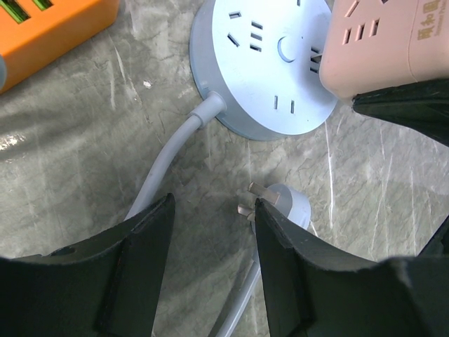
**Question:** how far to the grey-white three-pin plug at pixel (284, 203) from the fingertips
Options: 42 mm | 21 mm
**Answer:** 42 mm

**Question:** how far to the cube at pixel (386, 42) from the fingertips
Options: 108 mm | 238 mm | 161 mm
**Answer:** 108 mm

**Question:** how far to the orange power strip at pixel (49, 29) from the fingertips
Options: 180 mm | 103 mm
**Answer:** 103 mm

